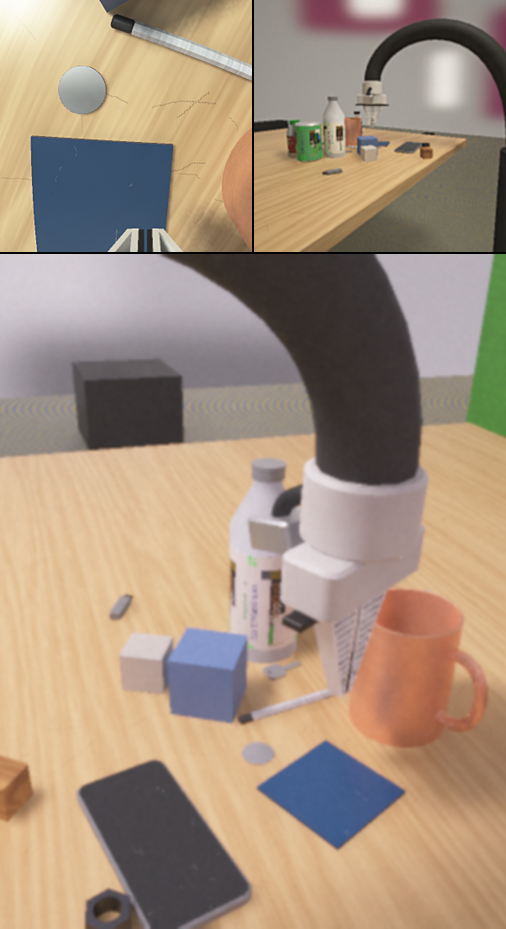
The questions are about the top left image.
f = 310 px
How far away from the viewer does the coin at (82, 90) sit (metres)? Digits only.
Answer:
0.162
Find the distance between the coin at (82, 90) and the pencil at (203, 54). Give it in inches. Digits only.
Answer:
2.6
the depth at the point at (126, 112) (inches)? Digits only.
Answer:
6.5
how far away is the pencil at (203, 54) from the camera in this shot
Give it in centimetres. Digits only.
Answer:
15.1
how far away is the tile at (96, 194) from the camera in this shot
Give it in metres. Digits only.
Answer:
0.170
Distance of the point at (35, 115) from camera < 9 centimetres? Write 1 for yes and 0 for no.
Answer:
0
